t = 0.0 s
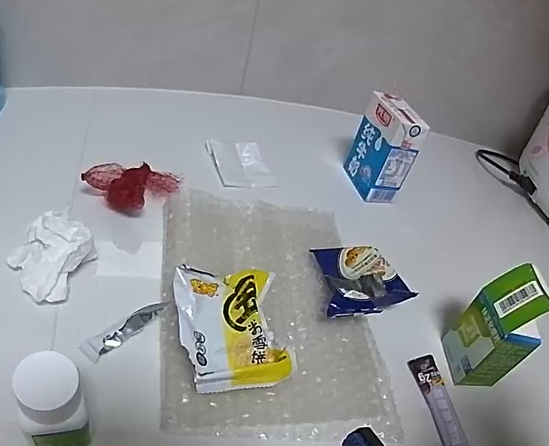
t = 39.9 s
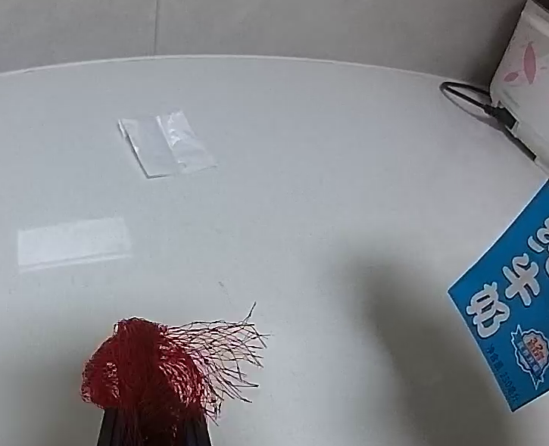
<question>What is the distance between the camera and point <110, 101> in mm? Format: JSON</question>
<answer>{"value_mm": 413}</answer>
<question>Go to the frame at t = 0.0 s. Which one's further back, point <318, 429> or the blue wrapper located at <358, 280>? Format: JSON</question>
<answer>{"value": "blue wrapper located at <358, 280>"}</answer>
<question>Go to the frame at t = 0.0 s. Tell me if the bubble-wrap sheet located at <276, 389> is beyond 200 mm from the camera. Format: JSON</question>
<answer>{"value": true}</answer>
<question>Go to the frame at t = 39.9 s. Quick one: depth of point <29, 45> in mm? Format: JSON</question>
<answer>{"value_mm": 413}</answer>
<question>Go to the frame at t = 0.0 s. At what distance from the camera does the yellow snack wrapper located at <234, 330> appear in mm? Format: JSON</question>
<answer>{"value_mm": 323}</answer>
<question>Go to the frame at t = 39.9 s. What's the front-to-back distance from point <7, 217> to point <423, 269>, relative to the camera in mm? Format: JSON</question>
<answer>{"value_mm": 70}</answer>
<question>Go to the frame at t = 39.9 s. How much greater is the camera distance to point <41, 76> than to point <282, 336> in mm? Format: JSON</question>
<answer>{"value_mm": 147}</answer>
